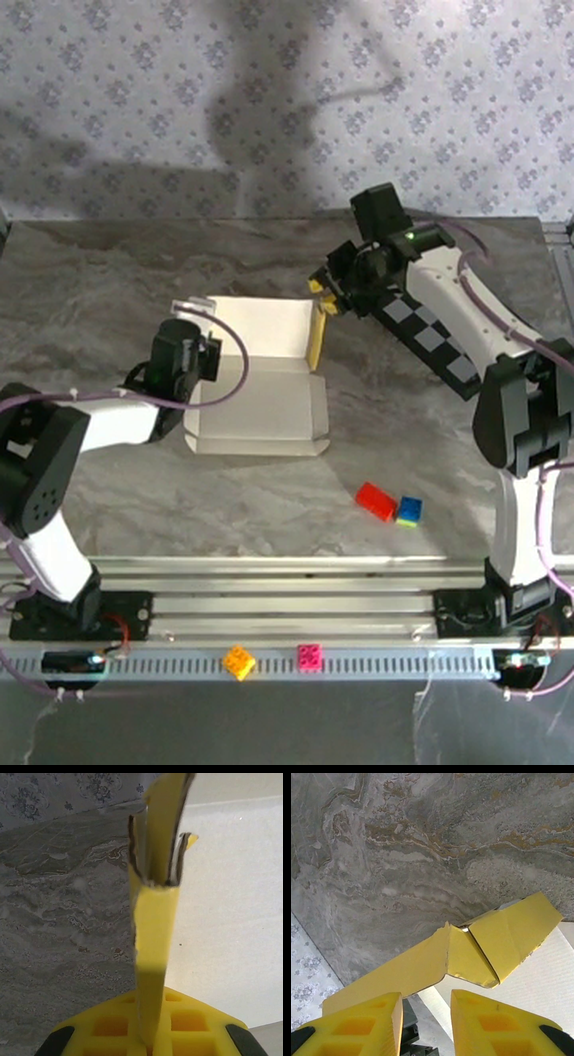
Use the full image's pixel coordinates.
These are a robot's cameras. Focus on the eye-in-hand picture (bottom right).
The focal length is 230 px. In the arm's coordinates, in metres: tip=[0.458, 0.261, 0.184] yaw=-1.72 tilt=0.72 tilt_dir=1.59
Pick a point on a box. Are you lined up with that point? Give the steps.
Box: at (512, 928)
Going straight down, the gripper lands at: (468, 960)
Gap right in the picture ≈ 0.003 m
Gap up in the picture ≈ -0.007 m (measured in the arm's xy plane; from this camera angle, the point appears above the landing spot)
Picture right, in the arm's axes = (cos(yaw), sin(yaw)) = (cos(-1.72), sin(-1.72)) = (-0.149, -0.989)
Picture up, in the arm's axes = (-sin(yaw), cos(yaw)) = (0.989, -0.149)
Move = gap right × picture right + gap up × picture up = 0.003 × (-0.149, -0.989) + (-0.007) × (0.989, -0.149) = (-0.007, -0.002) m
New position = tip + move = (0.458, 0.261) + (-0.007, -0.002) = (0.451, 0.259) m
Length of the move = √((-0.007)² + (-0.002)²) = 0.007 m
Lined up (within 0.02 m)? 0.007 < 0.02, so yes
